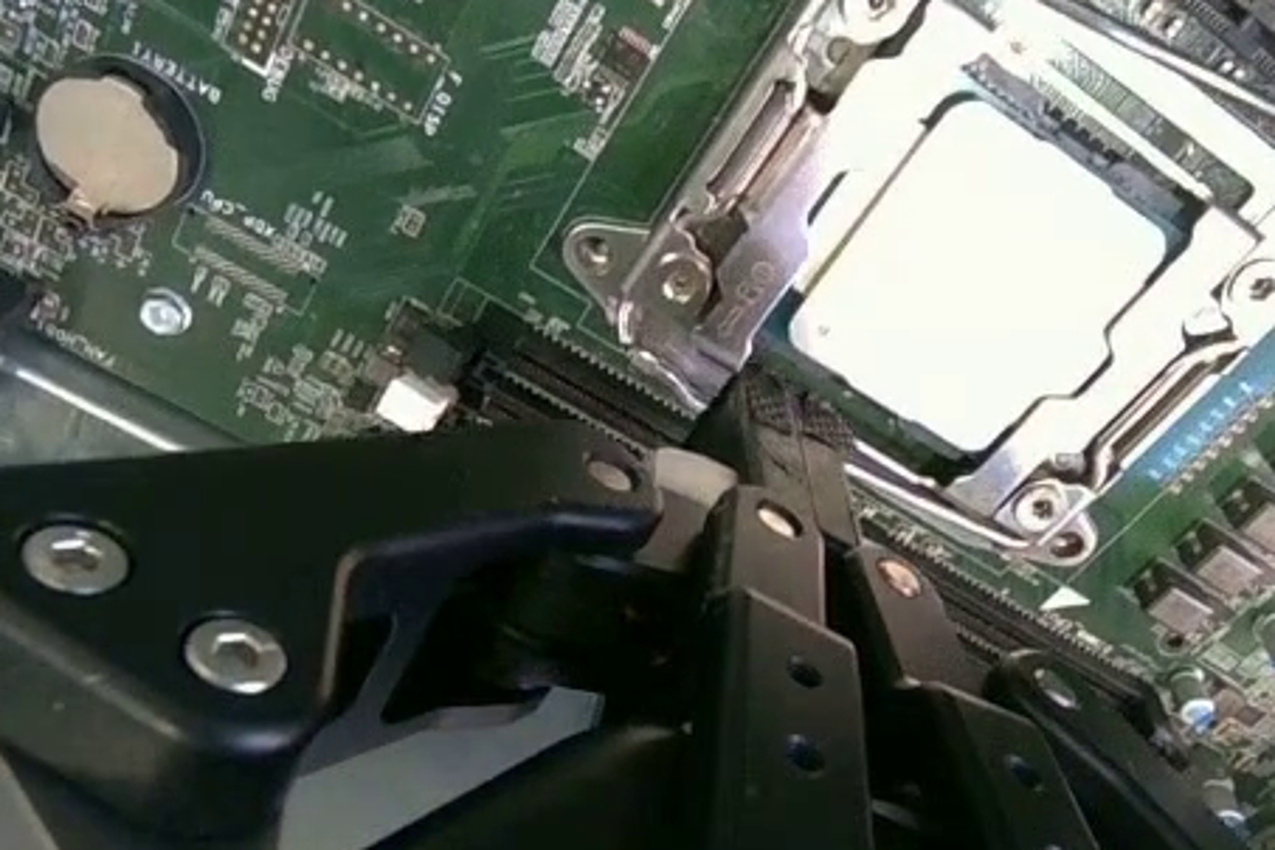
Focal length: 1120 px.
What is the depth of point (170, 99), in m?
0.155
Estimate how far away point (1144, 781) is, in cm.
10.6
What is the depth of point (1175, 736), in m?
0.201
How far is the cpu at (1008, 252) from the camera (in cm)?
15.5
